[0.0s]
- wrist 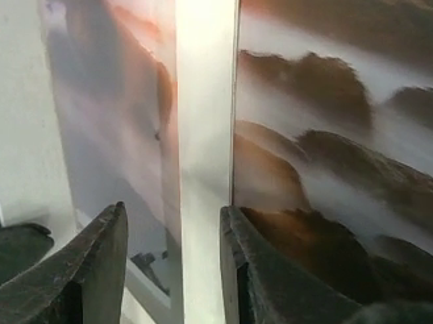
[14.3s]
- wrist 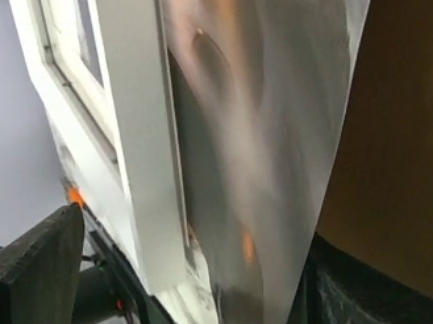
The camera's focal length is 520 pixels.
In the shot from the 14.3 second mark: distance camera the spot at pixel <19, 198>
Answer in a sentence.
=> The spot at pixel <19, 198> has a depth from the camera of 80.9 centimeters.
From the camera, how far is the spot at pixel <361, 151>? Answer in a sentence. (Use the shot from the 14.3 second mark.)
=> The image puts the spot at pixel <361, 151> at a depth of 13.1 centimeters.
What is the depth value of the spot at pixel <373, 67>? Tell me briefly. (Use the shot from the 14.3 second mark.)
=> The spot at pixel <373, 67> sits 11.7 centimeters from the camera.
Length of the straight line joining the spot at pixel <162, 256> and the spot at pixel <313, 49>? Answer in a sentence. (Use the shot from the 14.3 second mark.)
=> distance from the spot at pixel <162, 256> to the spot at pixel <313, 49> is roughly 18.5 centimeters
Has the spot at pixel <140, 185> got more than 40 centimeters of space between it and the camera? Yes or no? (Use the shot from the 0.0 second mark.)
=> No
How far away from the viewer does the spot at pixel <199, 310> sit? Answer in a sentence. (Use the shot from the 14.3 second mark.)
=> The spot at pixel <199, 310> is at a depth of 32.9 centimeters.
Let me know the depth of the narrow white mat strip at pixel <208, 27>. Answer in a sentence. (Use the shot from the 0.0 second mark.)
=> From the lens, the narrow white mat strip at pixel <208, 27> is about 13.0 centimeters away.
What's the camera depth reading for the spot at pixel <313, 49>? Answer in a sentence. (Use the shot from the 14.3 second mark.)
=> From the look of it, the spot at pixel <313, 49> is 12.3 centimeters from the camera.
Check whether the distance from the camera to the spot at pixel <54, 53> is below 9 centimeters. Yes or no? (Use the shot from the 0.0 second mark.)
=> No
